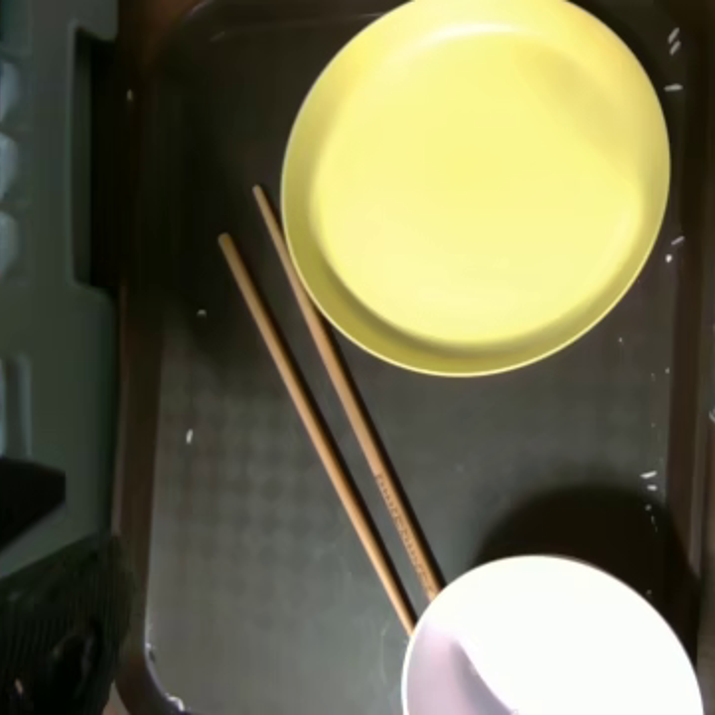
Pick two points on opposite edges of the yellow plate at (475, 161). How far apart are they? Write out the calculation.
Real size ≈ 18.5 cm
Edge pixels: (283, 187), (666, 187)
Apparent size = 666 - 283 = 383 px
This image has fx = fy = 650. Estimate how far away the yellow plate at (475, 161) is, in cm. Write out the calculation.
Distance = focal length × real size / apparent size = 650 × 18.5 / 383 = 31.4 cm
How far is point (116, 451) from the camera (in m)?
0.37
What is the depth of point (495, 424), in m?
0.31
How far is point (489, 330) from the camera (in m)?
0.31
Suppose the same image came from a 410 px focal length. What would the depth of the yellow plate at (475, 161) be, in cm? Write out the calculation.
Distance = focal length × real size / apparent size = 410 × 18.5 / 383 = 19.8 cm
